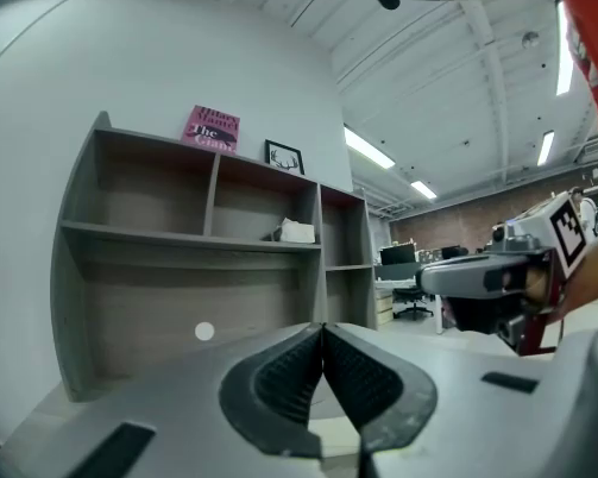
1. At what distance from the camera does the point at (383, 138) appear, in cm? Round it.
Depth: 224cm.
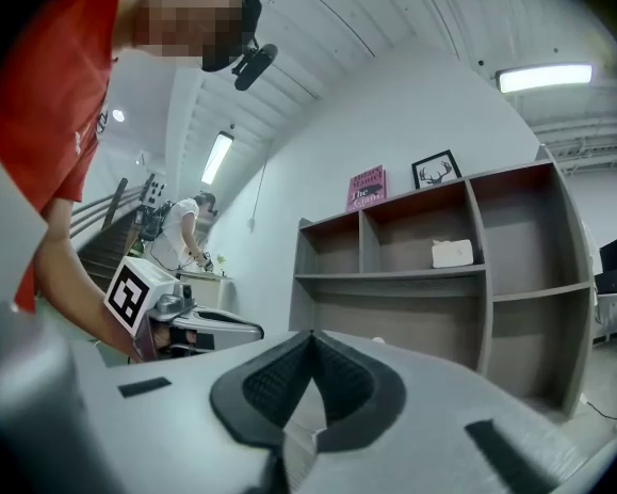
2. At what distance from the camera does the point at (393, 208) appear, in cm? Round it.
Depth: 46cm.
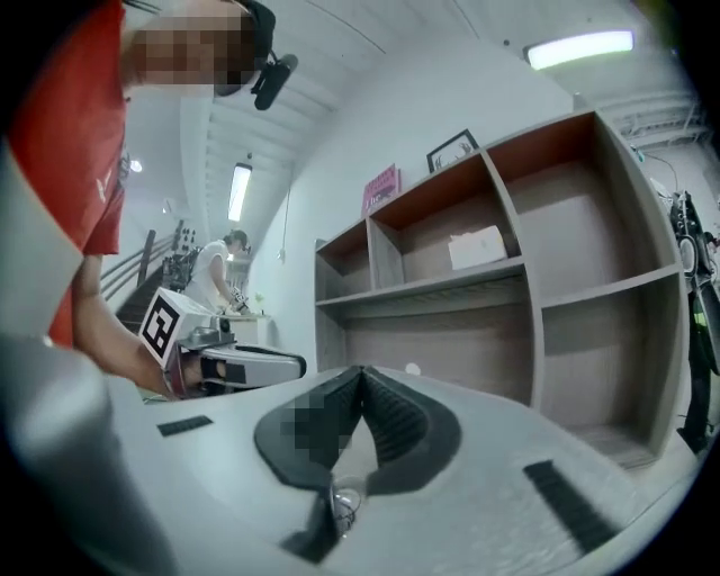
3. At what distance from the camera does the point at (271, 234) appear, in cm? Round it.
Depth: 223cm.
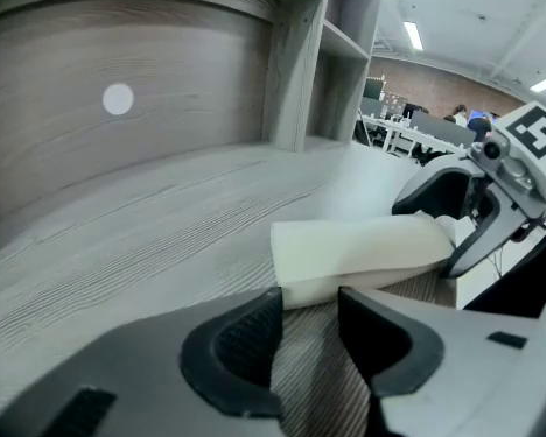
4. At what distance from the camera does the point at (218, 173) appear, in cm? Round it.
Depth: 26cm.
